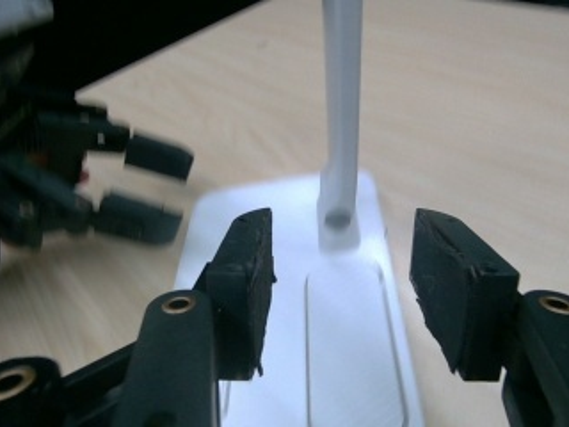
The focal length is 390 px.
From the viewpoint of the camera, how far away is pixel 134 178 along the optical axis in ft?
1.047

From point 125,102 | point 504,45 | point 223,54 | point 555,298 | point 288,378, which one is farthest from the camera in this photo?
point 223,54

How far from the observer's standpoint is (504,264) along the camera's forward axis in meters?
0.068

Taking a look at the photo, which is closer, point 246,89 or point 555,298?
point 555,298

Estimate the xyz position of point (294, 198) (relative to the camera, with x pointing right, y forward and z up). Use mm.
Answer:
(7, 252, 10)

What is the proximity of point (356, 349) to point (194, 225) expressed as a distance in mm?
137

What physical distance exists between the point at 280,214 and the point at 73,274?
0.458ft

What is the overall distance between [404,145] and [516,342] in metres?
0.239

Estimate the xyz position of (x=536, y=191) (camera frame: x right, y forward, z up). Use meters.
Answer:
(0.159, 0.233, 0.014)

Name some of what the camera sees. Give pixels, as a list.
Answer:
- post [342,107]

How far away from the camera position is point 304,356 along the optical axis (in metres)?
0.180

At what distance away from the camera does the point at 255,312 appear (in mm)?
75

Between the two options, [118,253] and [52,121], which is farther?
[118,253]

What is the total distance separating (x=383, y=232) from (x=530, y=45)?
28.3 centimetres

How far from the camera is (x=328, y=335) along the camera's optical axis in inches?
7.24

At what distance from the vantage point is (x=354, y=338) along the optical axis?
7.09 inches

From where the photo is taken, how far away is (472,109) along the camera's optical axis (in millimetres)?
302

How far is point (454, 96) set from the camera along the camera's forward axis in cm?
31.9
